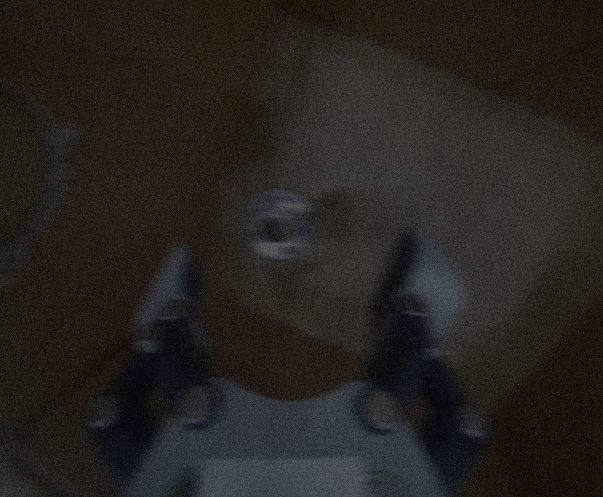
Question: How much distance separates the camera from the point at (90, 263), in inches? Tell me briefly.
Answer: Around 3.9 inches.

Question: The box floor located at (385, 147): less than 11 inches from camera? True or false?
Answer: True.

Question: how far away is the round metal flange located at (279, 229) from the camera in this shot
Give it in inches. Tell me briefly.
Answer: About 7.3 inches from the camera.

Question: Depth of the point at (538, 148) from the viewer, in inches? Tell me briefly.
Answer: Depth: 5.7 inches.

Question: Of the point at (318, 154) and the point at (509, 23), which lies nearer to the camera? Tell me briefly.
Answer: That's the point at (509, 23).

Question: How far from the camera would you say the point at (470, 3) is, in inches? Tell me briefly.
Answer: It's roughly 3.3 inches from the lens.

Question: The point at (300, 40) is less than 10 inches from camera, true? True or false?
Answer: True.

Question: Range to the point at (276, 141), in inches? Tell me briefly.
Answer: About 6.7 inches.

